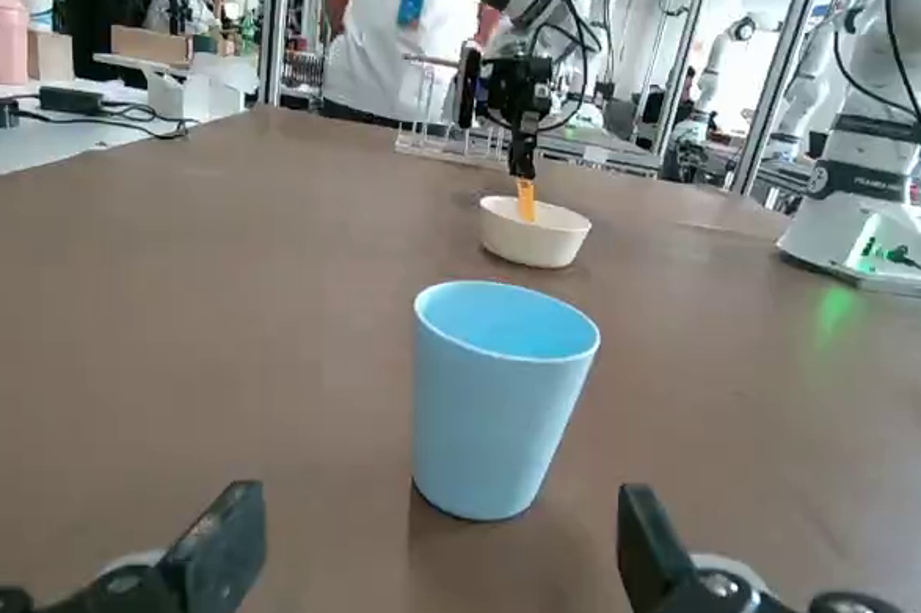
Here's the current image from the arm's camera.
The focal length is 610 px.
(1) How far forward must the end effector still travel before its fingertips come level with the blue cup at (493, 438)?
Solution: 7.9 centimetres
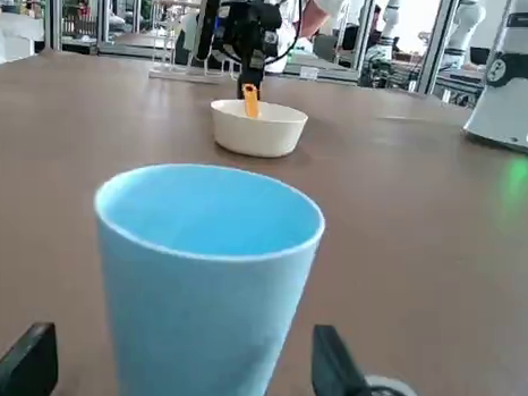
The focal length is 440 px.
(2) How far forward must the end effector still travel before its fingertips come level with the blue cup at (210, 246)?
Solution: 3.2 centimetres
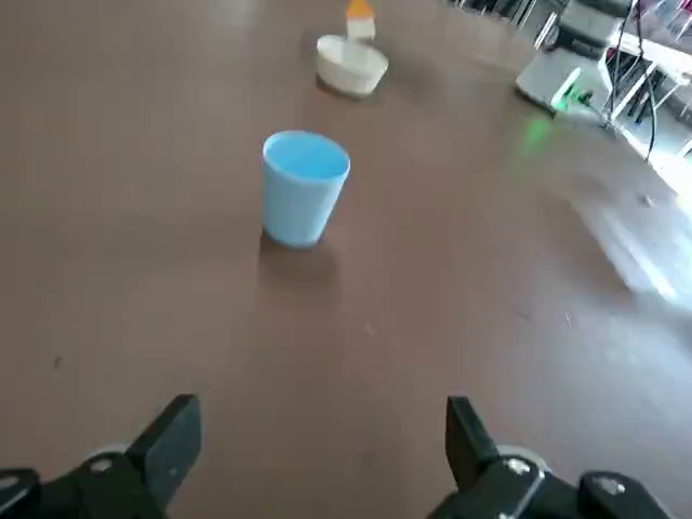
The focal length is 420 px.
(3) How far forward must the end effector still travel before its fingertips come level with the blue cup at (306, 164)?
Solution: 25.9 centimetres
